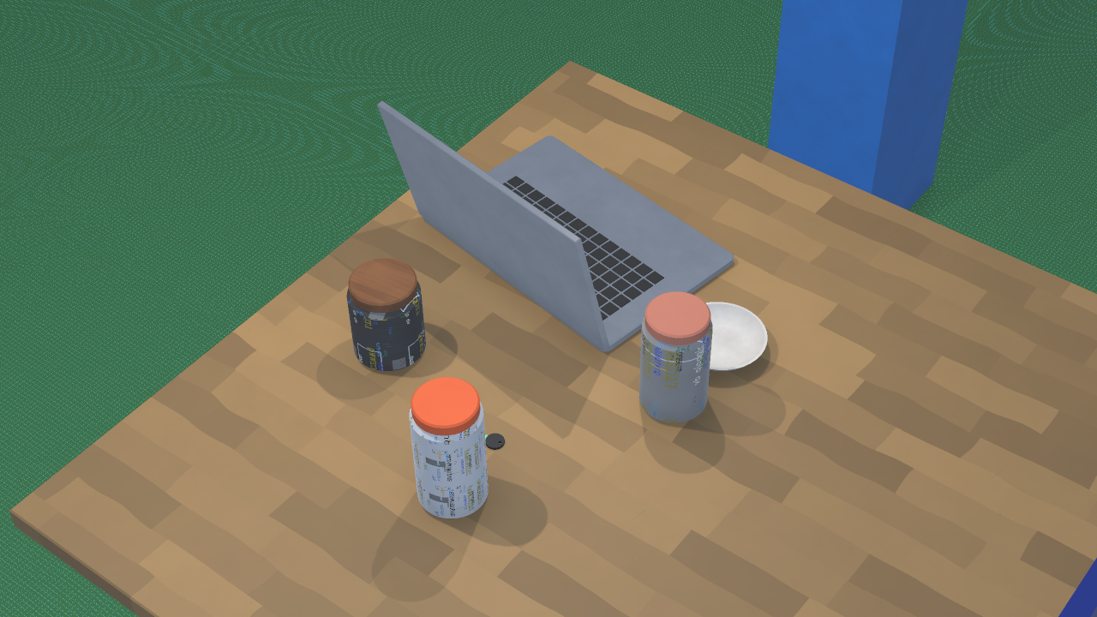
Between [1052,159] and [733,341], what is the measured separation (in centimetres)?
180.6

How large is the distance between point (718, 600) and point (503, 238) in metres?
0.496

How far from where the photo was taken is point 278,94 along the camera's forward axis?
367.8cm

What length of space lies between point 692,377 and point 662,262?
0.258 metres

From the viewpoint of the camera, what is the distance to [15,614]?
2.703 m

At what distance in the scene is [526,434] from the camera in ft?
6.020

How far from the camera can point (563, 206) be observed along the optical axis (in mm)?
2087

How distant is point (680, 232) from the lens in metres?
2.050

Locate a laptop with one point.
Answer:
[544, 251]

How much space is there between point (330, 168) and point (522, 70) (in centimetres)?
52.2

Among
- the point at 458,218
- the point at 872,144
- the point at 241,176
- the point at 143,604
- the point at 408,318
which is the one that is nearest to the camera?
the point at 143,604

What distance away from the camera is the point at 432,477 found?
67.09 inches

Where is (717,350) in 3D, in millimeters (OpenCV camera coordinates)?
(195, 49, 1917)

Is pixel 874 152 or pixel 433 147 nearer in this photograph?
pixel 433 147

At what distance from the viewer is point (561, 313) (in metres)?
1.936

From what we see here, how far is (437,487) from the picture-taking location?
1.712m

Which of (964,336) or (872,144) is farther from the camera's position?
(872,144)

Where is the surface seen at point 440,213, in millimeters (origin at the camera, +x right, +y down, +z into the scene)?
(-132, -115, 2024)
